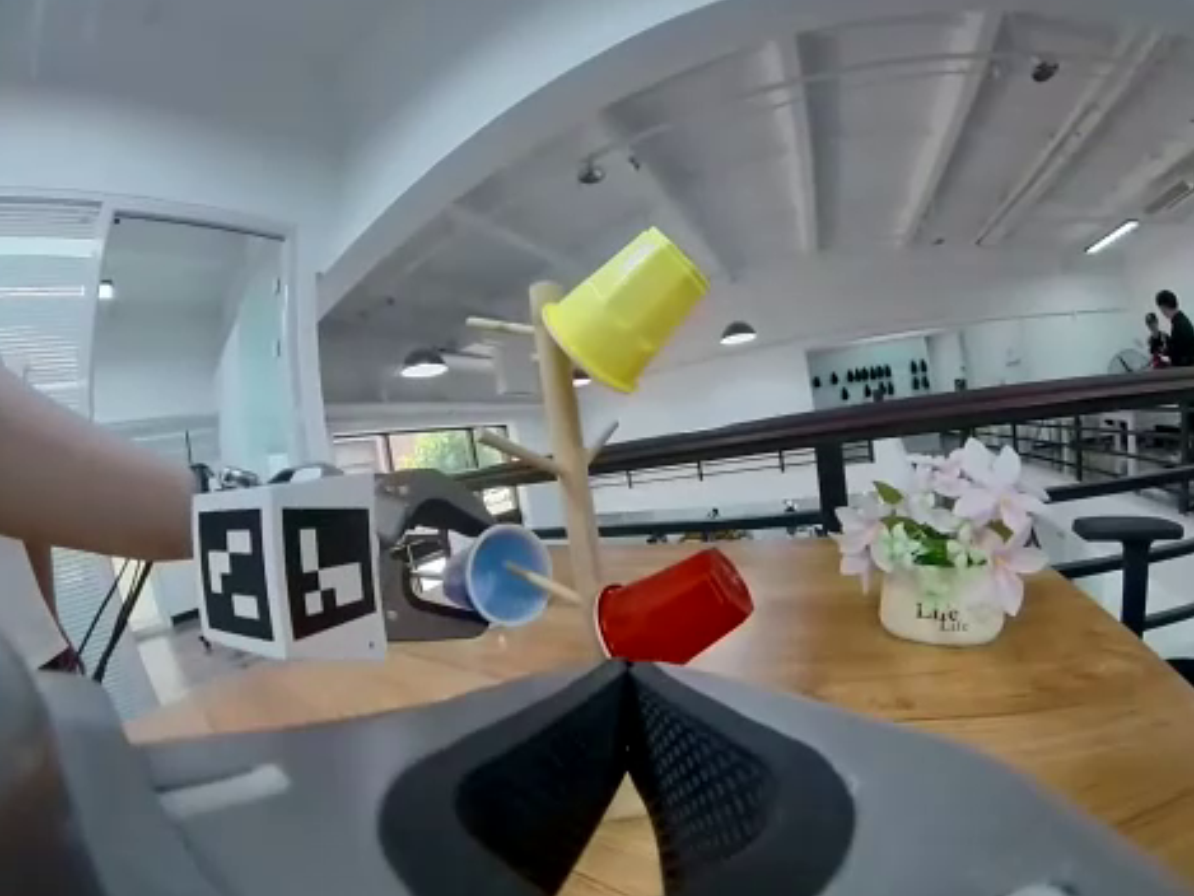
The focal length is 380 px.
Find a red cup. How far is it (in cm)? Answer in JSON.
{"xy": [665, 617], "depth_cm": 20.4}
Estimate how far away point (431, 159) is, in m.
1.107
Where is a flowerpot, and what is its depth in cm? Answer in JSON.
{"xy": [930, 604], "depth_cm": 28.6}
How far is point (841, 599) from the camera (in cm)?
41.7
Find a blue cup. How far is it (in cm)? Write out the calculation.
Position in the image: (479, 581)
Edges: (481, 614), (525, 531)
Apparent size = sqrt((525 - 481)**2 + (614 - 531)**2) = 94 px
Real size ~ 6.9 cm
Depth = focal length * real size / apparent size = 380 * 6.9 / 94 = 27.9 cm
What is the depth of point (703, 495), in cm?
706.2
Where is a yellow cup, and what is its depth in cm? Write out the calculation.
Position in the image: (614, 324)
Edges: (575, 362), (682, 255)
Apparent size = sqrt((682 - 575)**2 + (362 - 255)**2) = 151 px
Real size ~ 7.7 cm
Depth = focal length * real size / apparent size = 380 * 7.7 / 151 = 19.4 cm
